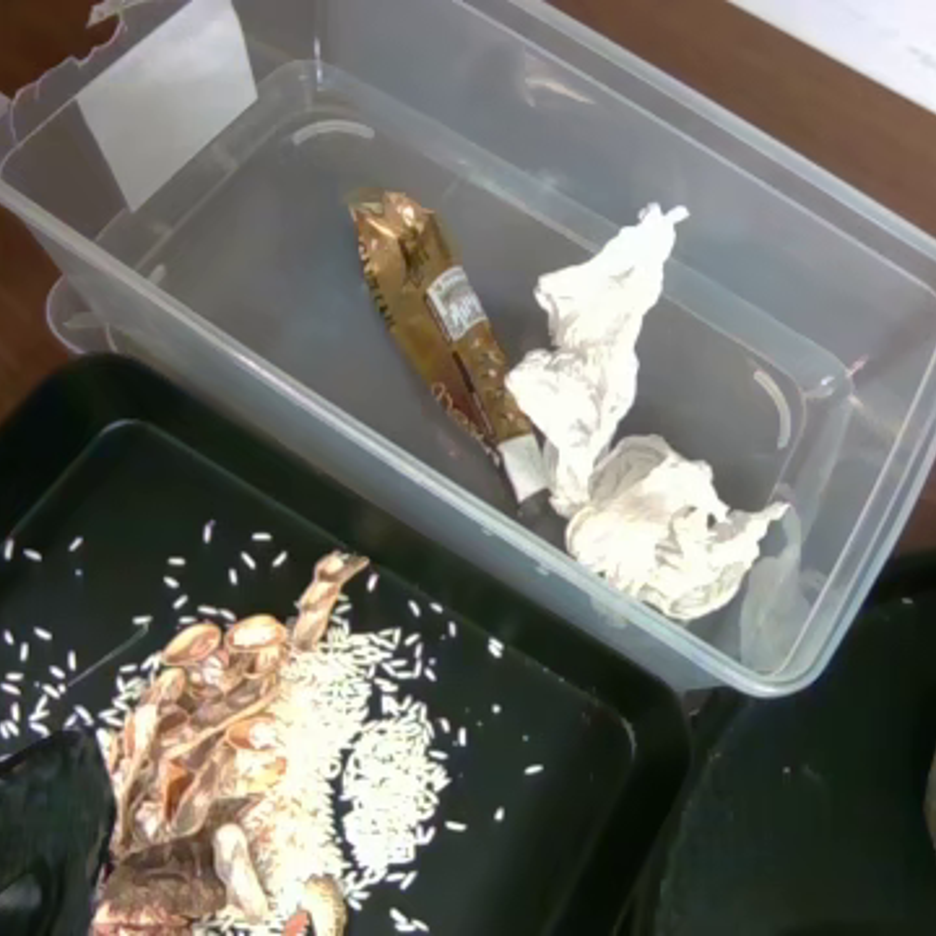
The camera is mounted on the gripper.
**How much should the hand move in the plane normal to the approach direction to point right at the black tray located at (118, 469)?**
Left 0.162 m; down 0.075 m.

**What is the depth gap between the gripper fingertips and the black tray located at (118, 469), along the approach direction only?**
0.230 m.

